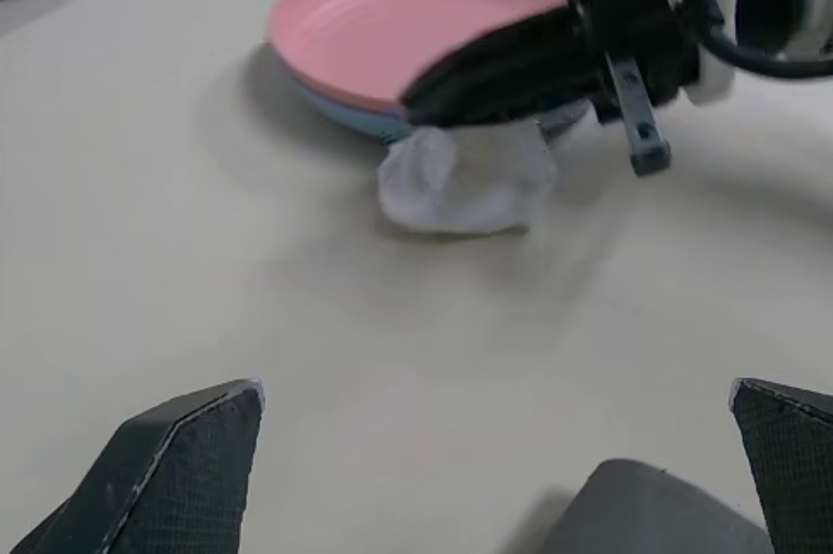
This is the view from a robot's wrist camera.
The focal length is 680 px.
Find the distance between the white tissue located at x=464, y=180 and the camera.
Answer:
11.1 inches.
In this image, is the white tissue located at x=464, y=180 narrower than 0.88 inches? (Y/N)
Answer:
N.
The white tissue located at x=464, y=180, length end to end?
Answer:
3.0 inches.
